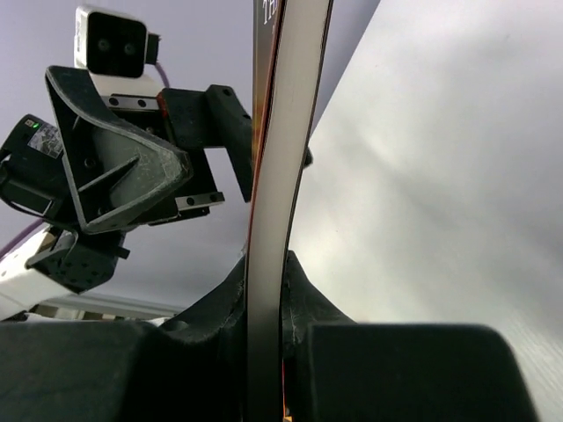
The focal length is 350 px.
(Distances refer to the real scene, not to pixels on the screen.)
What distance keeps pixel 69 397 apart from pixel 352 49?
0.618 metres

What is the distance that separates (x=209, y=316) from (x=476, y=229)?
24.1cm

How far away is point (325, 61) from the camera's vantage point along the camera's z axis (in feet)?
1.883

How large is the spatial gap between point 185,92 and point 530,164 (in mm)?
256

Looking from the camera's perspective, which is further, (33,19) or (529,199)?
(33,19)

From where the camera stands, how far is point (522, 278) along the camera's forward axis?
8.59 inches

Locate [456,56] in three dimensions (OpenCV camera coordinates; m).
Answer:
(0.165, -0.149, 0.326)

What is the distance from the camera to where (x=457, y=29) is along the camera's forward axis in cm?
33.5

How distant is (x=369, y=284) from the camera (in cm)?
35.3

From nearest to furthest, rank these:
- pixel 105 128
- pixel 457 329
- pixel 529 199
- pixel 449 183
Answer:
pixel 457 329, pixel 105 128, pixel 529 199, pixel 449 183

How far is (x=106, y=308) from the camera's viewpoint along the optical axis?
766 millimetres

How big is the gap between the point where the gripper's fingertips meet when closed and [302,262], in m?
0.359

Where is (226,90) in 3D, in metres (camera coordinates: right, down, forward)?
(-0.048, -0.103, 0.291)

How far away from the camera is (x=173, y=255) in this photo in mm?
765

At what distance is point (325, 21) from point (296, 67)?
11 millimetres

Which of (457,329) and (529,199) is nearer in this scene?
(457,329)

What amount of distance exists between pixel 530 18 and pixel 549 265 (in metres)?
0.193

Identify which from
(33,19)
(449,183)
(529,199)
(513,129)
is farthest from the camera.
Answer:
(33,19)

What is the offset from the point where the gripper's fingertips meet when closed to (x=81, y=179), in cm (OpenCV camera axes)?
(-11.0, -3.9, 4.8)

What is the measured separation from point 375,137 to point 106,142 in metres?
0.311

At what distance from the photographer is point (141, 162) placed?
0.173m

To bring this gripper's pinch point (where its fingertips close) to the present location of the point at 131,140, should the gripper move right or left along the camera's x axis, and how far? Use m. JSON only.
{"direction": "left", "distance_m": 0.072}

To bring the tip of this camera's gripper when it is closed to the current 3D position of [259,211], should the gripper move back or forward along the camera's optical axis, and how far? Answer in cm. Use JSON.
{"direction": "back", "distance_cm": 6.5}

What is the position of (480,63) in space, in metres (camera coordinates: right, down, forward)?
(0.171, -0.130, 0.297)

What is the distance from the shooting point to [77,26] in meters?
0.247

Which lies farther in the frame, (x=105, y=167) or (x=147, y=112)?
(x=147, y=112)

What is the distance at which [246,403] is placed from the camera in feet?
0.247
